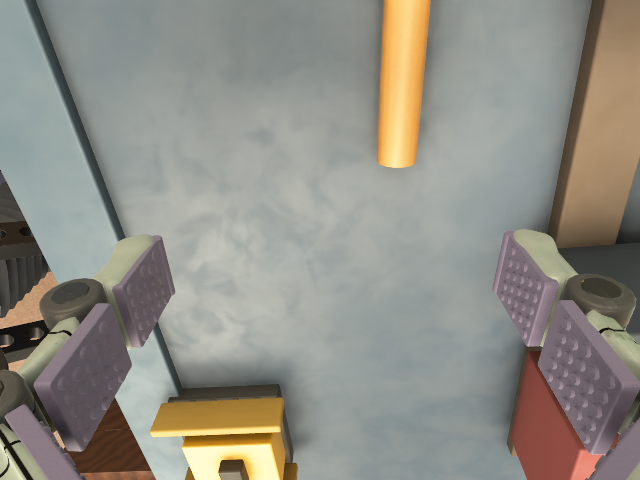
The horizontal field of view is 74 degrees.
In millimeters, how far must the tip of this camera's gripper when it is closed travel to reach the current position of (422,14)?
150

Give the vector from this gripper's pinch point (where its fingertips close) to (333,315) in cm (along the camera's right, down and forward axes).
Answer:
(0.7, 5.4, 20.4)

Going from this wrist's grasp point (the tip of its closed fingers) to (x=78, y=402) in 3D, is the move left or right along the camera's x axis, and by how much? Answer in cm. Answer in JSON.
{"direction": "left", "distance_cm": 5.6}

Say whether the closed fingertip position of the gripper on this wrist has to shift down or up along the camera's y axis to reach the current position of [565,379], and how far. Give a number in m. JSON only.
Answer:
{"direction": "down", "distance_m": 0.026}

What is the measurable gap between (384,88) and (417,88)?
0.02m

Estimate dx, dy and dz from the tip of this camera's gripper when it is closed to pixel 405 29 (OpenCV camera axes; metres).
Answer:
(0.040, -0.114, 0.077)

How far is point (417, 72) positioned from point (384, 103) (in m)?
0.02

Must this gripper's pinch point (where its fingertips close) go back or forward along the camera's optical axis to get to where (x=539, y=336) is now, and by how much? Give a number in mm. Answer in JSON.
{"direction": "back", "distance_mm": 23}

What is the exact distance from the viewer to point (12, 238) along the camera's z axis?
0.53m

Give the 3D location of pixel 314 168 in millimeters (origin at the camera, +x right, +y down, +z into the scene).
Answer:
(-4, -47, 281)

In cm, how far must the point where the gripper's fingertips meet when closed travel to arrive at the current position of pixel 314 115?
14.9

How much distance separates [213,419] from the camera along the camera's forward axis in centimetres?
35.8

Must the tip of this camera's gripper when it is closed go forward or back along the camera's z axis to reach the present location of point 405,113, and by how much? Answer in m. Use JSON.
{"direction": "forward", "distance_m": 0.098}

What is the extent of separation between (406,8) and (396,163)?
0.265ft

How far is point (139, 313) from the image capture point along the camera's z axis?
0.392ft

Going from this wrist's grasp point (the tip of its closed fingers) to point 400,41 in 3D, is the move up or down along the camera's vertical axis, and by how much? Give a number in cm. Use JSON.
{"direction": "up", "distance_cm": 10.9}

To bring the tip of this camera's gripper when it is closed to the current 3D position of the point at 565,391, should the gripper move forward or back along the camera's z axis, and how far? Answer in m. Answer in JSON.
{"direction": "back", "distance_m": 0.040}

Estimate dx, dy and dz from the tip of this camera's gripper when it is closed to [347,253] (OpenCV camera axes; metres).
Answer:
(0.017, 0.003, 0.174)

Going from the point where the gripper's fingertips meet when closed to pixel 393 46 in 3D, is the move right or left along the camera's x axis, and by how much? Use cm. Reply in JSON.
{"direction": "right", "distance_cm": 3.5}

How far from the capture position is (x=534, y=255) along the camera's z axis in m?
0.12
